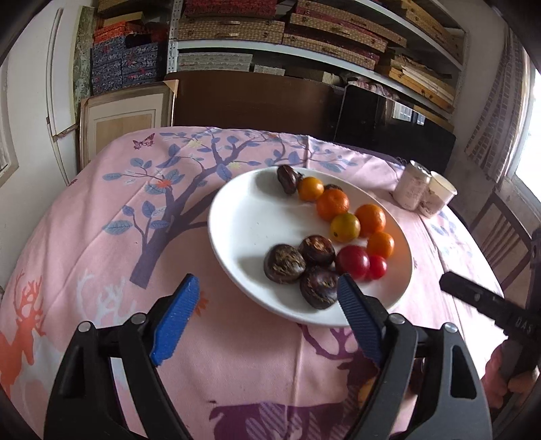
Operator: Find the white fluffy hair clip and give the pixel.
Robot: Can't see any white fluffy hair clip
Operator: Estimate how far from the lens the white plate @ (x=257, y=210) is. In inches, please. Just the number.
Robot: 10.9
